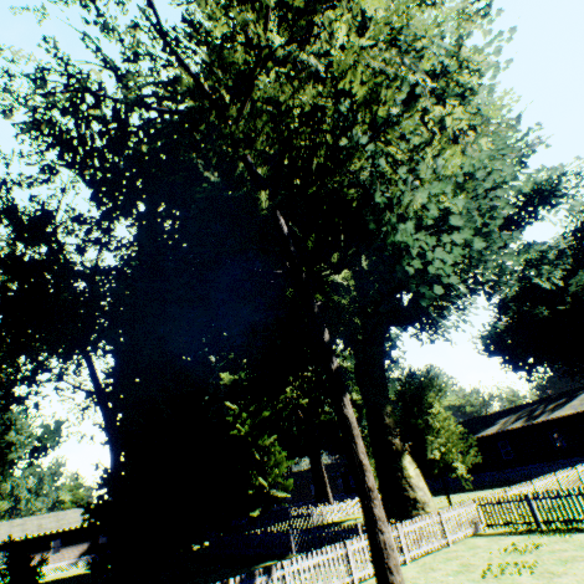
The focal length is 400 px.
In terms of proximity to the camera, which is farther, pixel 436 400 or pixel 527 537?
pixel 436 400

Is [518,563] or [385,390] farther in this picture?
[385,390]

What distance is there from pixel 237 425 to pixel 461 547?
38507mm

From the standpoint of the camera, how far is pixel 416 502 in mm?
22237

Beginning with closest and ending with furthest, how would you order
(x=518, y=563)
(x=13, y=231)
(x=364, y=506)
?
(x=364, y=506), (x=518, y=563), (x=13, y=231)

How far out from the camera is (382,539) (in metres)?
9.36

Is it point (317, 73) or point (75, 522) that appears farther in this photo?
point (75, 522)

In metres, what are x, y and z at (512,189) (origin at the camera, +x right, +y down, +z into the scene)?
(20.19, -9.30, 36.53)

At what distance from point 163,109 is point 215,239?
6095 mm

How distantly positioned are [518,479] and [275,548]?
89.1 feet

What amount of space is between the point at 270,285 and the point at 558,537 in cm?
1414

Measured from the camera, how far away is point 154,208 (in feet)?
46.7

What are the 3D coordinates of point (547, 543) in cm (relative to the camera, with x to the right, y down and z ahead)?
(839, 830, 1268)

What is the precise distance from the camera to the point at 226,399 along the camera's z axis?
5318cm

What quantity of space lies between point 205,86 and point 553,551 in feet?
56.1

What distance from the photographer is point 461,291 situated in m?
21.2

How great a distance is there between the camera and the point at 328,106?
12843 mm

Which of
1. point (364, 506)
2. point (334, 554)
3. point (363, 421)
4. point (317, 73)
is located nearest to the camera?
point (364, 506)

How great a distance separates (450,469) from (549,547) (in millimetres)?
8513

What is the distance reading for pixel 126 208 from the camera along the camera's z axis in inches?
495

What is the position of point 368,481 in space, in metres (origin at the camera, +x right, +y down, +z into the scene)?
(1.95, 4.87, 9.99)

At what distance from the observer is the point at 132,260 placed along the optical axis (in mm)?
18610

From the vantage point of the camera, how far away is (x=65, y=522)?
4747cm
